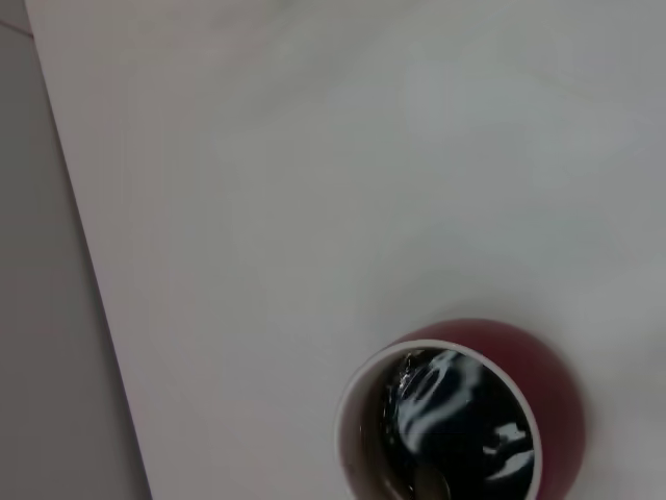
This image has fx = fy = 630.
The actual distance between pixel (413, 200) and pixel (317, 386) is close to 0.115 m.
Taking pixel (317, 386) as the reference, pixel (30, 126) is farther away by 0.125 m.
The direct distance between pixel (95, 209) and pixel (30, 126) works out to 0.088 m.
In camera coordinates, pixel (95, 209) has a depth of 0.451 m.
